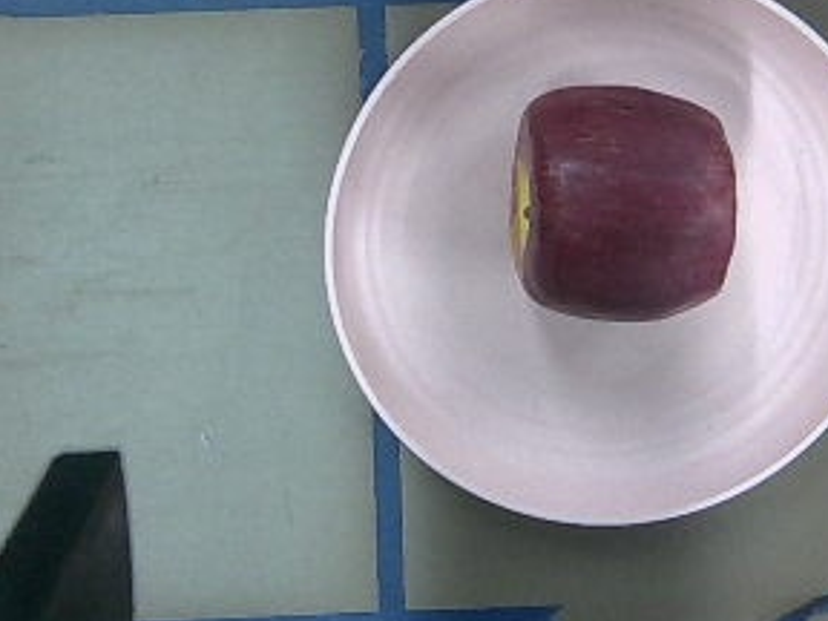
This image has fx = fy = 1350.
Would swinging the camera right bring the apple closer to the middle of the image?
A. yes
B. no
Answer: A
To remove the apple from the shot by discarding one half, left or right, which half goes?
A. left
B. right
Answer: B
